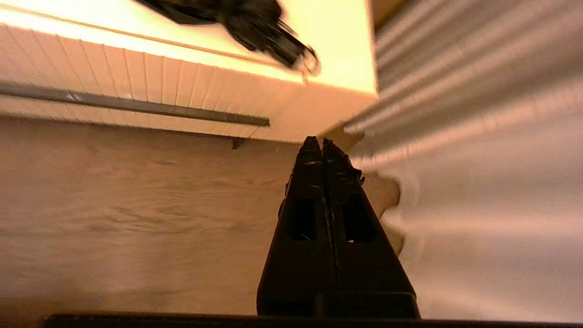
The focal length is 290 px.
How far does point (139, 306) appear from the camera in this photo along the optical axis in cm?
67.4

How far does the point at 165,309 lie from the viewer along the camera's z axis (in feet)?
2.27
